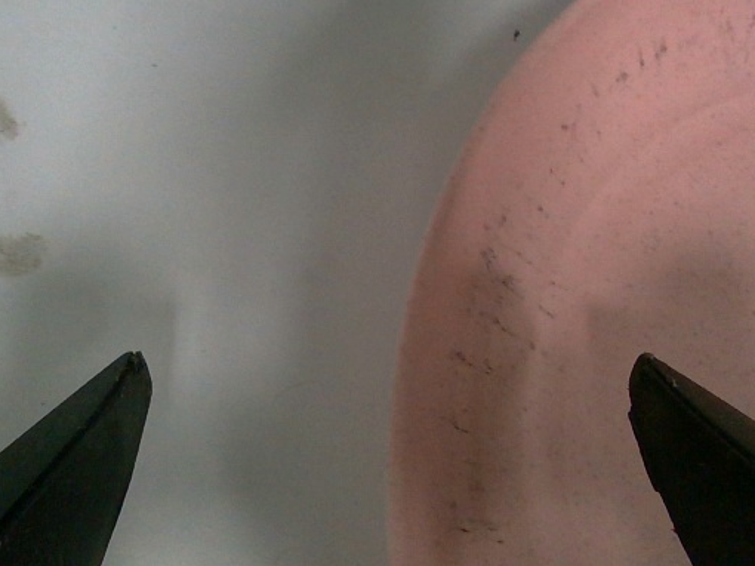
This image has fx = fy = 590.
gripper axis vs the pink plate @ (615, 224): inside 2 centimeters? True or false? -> False.
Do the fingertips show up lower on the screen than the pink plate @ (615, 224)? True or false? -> True.
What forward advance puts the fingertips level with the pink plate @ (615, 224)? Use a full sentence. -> The axial distance from the jaws to the pink plate @ (615, 224) is 2.9 centimeters.
